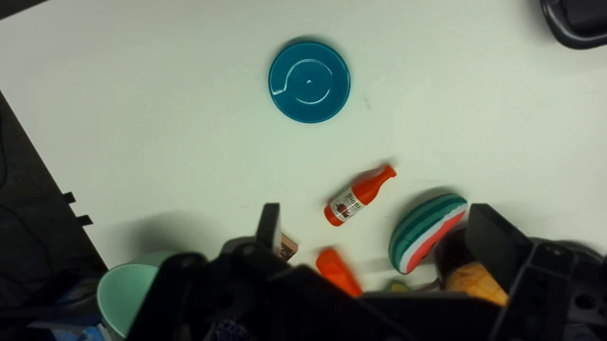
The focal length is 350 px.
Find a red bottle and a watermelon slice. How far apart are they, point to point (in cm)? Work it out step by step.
Red bottle: pixel (358, 197), depth ≈ 45.1 cm
Watermelon slice: pixel (425, 232), depth ≈ 45.0 cm
Difference across the image ≈ 9.7 cm
Depth difference = 45.1 - 45.0 = 0.1 cm
Straight-line distance = √(difference across the image² + depth difference²) = √(9.7² + 0.1²) = 9.7 cm
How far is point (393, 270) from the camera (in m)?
0.53
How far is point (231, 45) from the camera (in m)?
0.42
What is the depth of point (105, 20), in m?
0.43
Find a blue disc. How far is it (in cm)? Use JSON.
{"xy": [309, 82], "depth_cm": 42.8}
